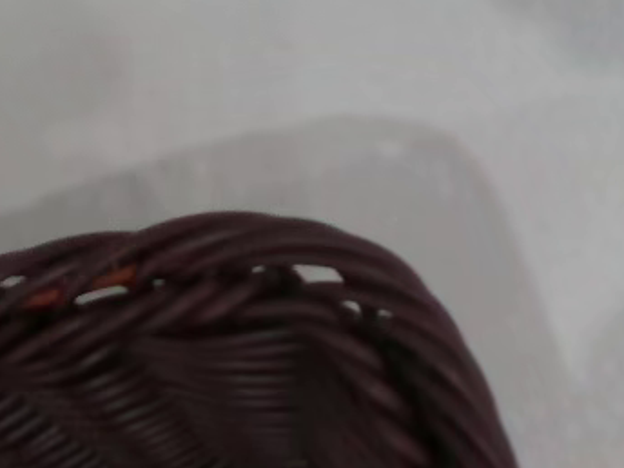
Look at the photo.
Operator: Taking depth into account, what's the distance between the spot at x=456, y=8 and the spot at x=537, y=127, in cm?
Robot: 3.4 centimetres
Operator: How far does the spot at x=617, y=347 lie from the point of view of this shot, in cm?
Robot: 25.3 centimetres
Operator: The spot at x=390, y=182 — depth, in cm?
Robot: 25.7 centimetres
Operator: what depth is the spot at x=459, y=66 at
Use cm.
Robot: 26.1 centimetres
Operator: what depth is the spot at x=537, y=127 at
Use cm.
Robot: 25.8 centimetres
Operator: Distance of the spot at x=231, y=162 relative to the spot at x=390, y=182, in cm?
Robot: 3.8 centimetres
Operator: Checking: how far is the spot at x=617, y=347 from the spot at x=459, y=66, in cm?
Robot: 7.3 centimetres
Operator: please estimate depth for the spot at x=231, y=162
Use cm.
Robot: 25.9 centimetres
